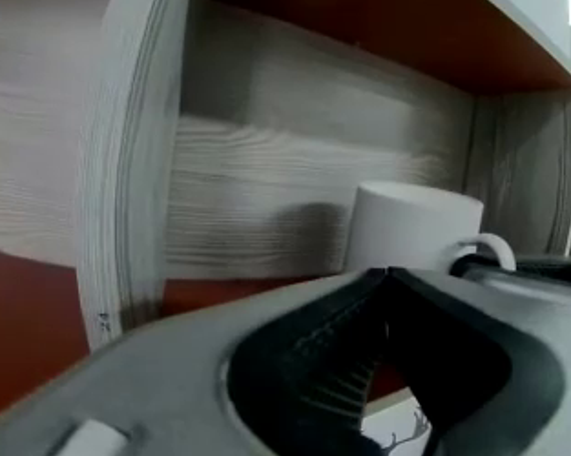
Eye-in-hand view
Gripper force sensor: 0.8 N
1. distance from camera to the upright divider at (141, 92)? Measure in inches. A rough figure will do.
3 inches, roughly.
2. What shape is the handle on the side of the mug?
The handle is a curved loop.
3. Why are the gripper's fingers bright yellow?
The gripper's fingers are actually black, not yellow.
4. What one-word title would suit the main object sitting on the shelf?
Mug
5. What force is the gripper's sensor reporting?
The gripper's force sensor reports 0.8 N.
